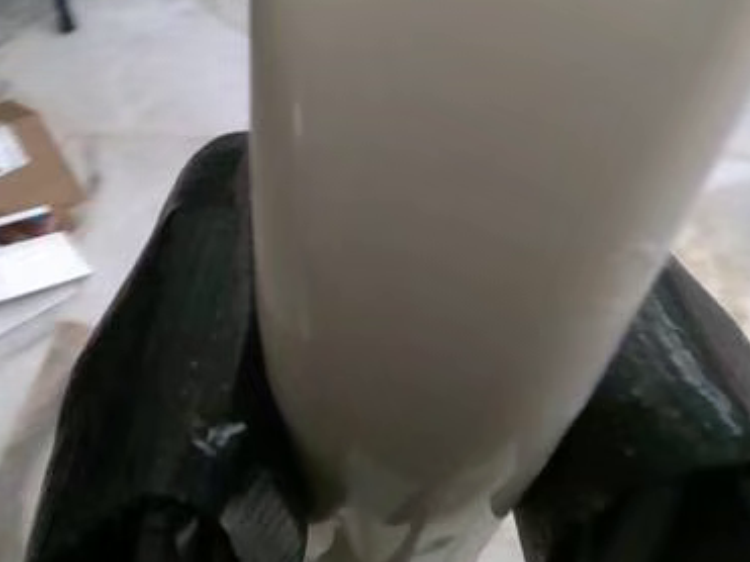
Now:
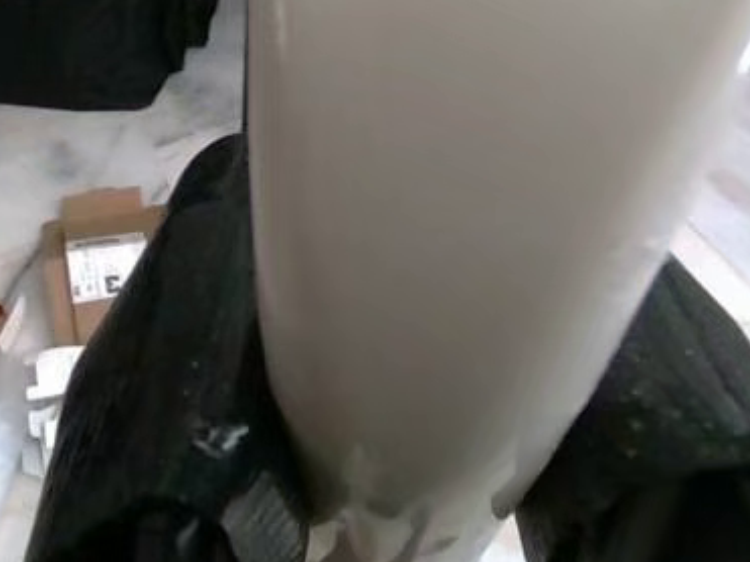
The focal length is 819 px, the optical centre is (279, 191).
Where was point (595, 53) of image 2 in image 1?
moved
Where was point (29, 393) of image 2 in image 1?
out of view
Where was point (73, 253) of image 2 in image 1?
out of view
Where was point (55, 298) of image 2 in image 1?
out of view
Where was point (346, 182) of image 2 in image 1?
moved
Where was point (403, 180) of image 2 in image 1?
moved
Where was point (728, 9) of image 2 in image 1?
on the gripper
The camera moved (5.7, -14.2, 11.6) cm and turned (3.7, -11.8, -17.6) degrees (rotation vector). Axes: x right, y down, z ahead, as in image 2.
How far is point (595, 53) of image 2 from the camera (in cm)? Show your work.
Same point in image 1: it moved, so can't triangulate
Depth by eye ≈ 5.5 cm
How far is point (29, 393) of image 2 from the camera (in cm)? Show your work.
Same point in image 1: out of view, so can't triangulate
Depth by eye ≈ 81.4 cm
